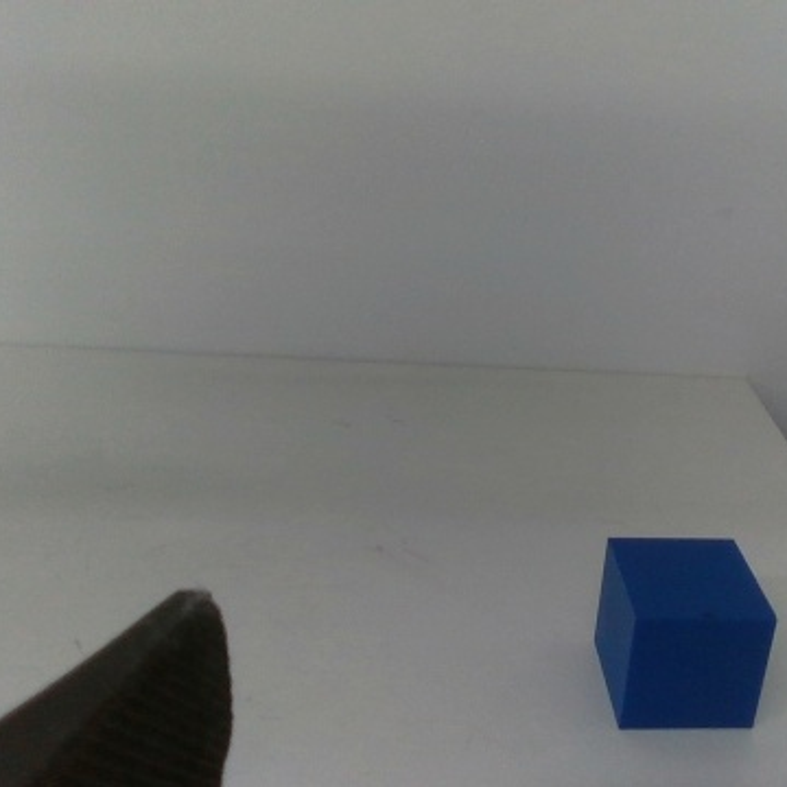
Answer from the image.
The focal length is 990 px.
(1) How far does the arm still need to advance before the fingertips are even with the blue cube? [cm]
Solution: 18.7 cm
(2) What's the left-right separation from the fingertips to the blue cube? [cm]
Solution: right 6.4 cm
